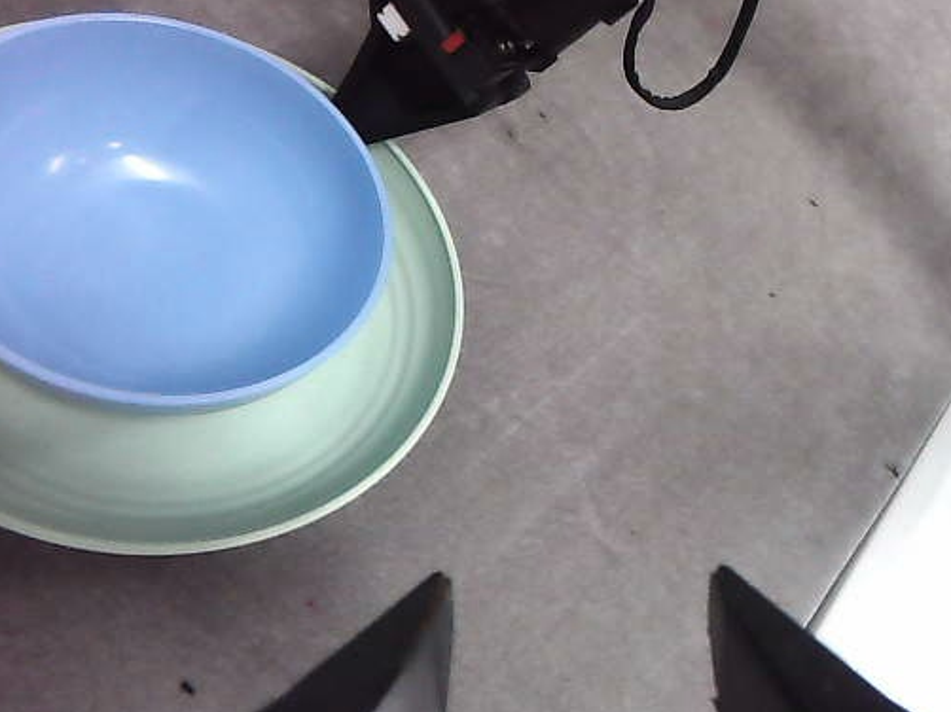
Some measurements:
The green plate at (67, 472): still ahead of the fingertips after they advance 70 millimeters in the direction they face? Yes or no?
yes

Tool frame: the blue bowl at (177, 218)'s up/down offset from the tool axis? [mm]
up by 21

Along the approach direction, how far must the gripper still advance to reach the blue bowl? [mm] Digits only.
201

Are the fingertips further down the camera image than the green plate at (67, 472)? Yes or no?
yes

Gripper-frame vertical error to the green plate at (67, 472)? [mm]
down by 43

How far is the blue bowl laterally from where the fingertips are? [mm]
left by 144

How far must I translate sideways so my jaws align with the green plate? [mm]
left by 156

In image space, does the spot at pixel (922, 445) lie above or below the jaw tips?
above

